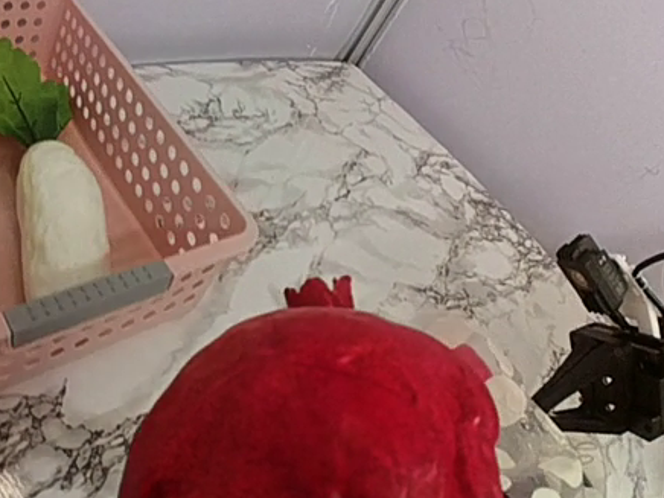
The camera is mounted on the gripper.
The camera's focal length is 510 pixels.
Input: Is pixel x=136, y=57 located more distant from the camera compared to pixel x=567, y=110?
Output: no
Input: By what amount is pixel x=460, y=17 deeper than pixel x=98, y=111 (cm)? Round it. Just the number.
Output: 34
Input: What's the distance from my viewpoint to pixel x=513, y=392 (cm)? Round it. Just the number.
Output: 28
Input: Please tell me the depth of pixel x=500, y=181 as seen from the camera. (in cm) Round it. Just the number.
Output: 72
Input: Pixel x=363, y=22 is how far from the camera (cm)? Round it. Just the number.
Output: 75
